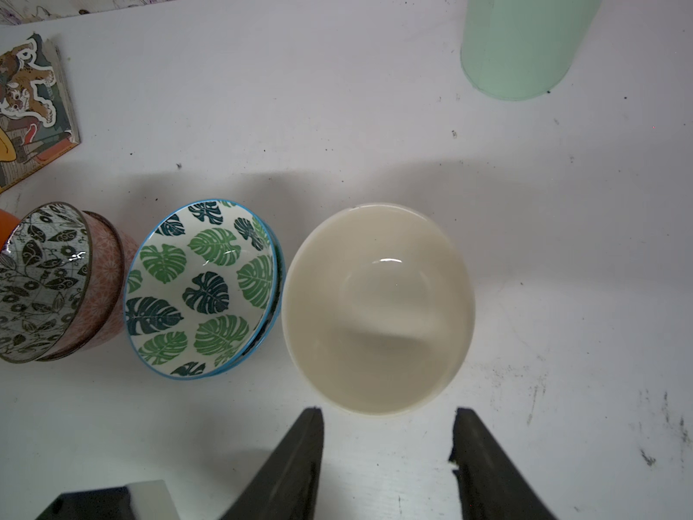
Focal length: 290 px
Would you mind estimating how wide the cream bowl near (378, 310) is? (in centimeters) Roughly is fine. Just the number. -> 11
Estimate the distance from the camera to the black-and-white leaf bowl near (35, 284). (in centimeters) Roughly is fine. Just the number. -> 26
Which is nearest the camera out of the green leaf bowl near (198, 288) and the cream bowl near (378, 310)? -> cream bowl
